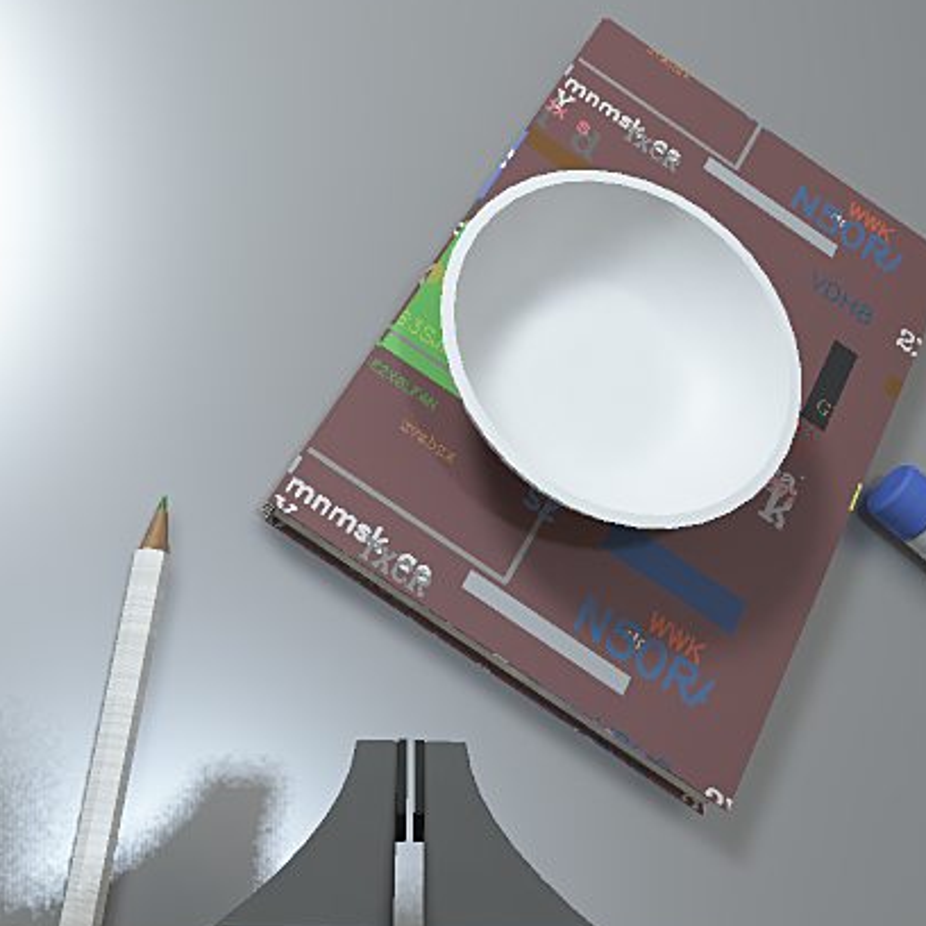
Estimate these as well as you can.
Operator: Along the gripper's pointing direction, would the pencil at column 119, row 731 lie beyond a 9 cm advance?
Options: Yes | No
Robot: No
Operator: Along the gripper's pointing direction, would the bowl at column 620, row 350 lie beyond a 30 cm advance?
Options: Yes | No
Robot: No
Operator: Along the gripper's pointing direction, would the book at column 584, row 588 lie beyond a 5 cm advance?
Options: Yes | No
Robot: Yes
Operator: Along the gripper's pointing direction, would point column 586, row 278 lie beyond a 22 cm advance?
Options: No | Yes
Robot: No
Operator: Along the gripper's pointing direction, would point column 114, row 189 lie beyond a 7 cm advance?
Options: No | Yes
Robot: Yes
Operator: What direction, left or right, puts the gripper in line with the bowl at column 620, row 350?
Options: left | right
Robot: right
